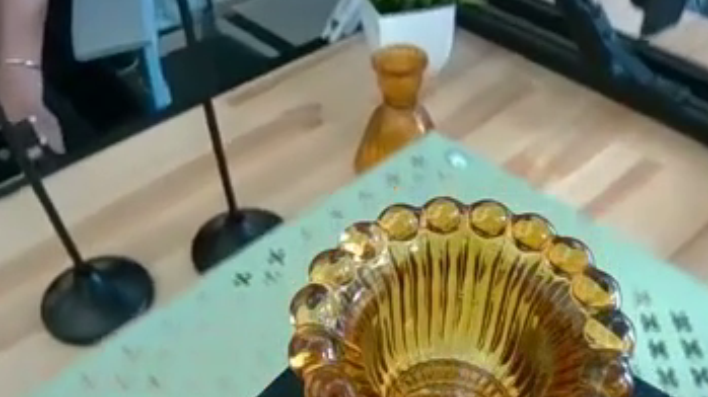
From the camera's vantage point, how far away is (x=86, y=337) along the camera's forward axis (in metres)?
0.401

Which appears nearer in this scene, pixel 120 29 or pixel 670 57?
pixel 670 57

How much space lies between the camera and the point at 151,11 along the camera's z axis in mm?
897

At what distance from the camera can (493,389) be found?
0.097m

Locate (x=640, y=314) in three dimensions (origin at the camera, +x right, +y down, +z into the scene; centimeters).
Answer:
(10.4, 4.2, 23.3)

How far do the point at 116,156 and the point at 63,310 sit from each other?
0.164 m

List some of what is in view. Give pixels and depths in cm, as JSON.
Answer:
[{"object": "amber holder", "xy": [459, 365], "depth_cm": 9.9}]

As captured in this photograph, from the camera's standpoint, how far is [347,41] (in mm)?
659

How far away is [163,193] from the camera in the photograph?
19.85 inches

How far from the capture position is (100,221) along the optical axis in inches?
19.07

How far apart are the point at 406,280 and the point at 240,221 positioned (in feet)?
1.179

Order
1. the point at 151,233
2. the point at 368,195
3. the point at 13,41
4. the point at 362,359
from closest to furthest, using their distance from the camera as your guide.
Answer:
the point at 362,359, the point at 368,195, the point at 151,233, the point at 13,41

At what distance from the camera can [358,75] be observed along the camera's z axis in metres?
0.612

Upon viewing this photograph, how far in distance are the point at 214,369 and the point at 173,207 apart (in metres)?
0.286

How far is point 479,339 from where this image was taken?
0.317 feet

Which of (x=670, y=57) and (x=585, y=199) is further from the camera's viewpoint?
(x=670, y=57)

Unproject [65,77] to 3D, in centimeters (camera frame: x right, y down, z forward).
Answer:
(-40.9, -17.0, 98.5)

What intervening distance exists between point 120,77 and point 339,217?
2.739 feet
